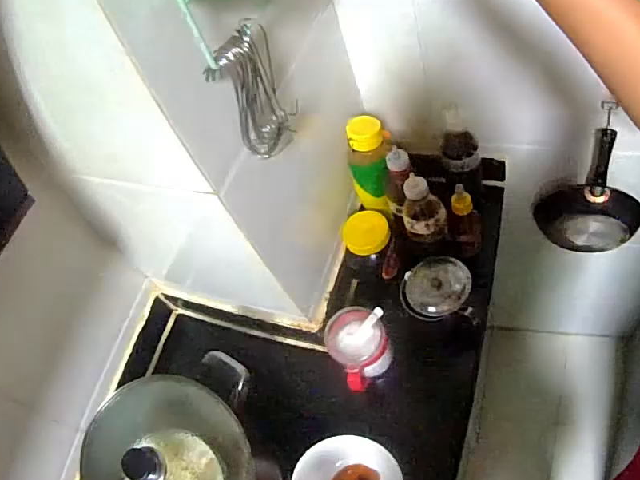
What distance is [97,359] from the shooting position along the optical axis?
75.7 centimetres

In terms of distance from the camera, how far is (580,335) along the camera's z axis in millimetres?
1396

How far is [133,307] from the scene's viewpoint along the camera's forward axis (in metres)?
0.823

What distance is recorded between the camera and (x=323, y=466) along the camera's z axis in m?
0.664

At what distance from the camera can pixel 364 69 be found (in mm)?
751

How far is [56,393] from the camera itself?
0.679m

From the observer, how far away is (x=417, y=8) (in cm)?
63.4

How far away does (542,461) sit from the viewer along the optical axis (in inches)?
48.08

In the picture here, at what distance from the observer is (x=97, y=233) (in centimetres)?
75.4
